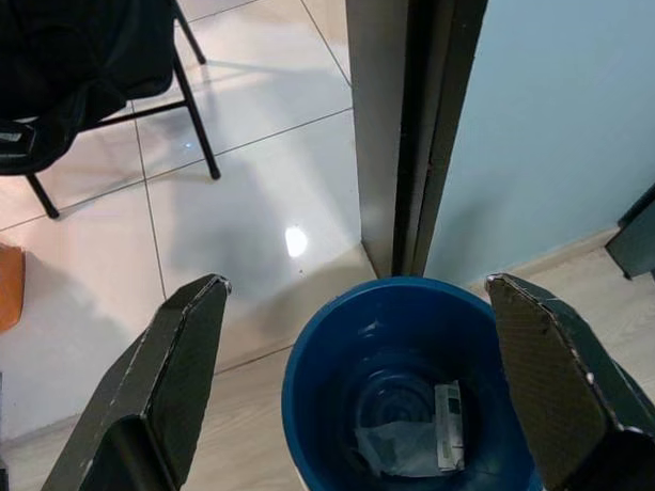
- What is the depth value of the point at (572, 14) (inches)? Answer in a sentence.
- In this image, the depth of the point at (572, 14) is roughly 12.5 in.
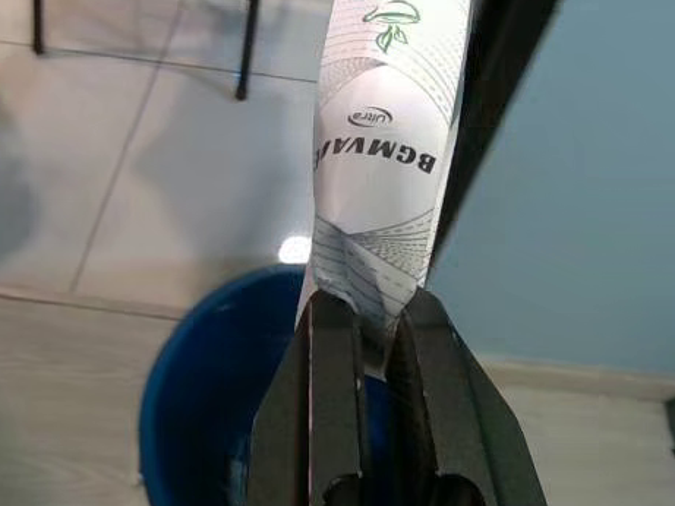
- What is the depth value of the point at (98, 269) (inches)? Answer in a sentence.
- In this image, the depth of the point at (98, 269) is roughly 35.0 in.
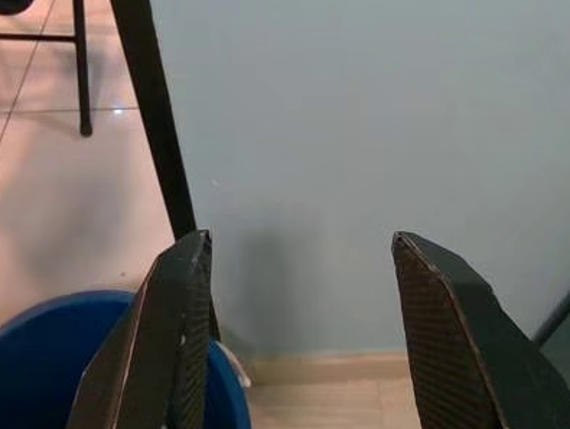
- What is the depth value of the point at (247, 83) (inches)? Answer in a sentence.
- In this image, the depth of the point at (247, 83) is roughly 16.0 in.
